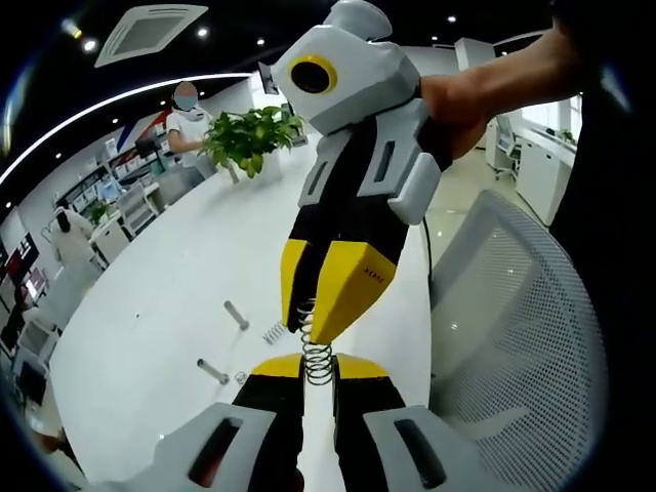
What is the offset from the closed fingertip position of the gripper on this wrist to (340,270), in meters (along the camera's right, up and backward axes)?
(0.003, 0.053, 0.032)

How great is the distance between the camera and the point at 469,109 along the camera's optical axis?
0.097 metres

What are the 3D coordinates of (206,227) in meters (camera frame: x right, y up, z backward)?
(-0.372, 0.091, -0.620)

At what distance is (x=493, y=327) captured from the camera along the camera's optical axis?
195 mm

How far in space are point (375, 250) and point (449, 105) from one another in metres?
0.111

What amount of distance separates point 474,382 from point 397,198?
0.840 feet

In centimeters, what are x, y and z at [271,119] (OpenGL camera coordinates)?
(-17.5, 45.9, -61.5)

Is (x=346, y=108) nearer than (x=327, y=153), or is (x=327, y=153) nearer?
(x=346, y=108)

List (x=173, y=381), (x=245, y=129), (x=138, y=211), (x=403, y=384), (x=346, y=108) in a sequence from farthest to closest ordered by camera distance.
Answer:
(x=138, y=211) > (x=245, y=129) > (x=173, y=381) > (x=403, y=384) > (x=346, y=108)

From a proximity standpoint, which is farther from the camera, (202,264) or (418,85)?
(202,264)

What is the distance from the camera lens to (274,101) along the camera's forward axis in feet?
15.113

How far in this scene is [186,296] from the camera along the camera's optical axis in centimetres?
38.5

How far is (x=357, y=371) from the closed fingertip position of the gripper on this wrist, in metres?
0.032

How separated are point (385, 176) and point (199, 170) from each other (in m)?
1.558

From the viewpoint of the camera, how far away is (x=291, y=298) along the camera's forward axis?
0.105m

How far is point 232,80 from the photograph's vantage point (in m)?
4.219

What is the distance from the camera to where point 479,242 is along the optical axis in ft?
0.753

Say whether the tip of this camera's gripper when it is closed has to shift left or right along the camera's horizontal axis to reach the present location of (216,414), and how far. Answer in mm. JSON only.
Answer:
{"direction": "left", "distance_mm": 36}

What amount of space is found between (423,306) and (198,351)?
0.349 m

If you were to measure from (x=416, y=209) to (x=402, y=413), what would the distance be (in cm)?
7.5

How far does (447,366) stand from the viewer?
0.227 metres

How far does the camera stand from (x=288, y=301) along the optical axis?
0.348 ft

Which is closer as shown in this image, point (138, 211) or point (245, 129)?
point (245, 129)

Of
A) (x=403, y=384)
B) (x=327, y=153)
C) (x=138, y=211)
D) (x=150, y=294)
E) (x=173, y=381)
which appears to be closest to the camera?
(x=327, y=153)

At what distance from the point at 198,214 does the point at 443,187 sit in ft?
8.146

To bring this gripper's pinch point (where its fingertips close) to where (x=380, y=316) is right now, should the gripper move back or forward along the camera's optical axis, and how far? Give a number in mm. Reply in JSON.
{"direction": "forward", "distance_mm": 165}

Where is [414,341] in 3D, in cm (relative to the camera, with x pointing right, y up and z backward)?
(11.5, -10.8, -23.9)
